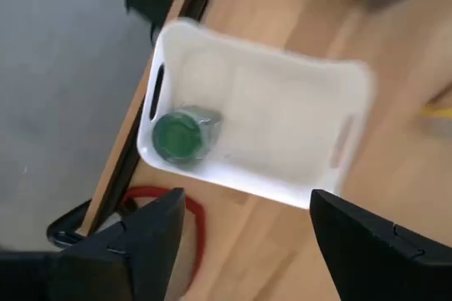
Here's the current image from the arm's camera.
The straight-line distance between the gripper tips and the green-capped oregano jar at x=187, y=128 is 14.7 centimeters.
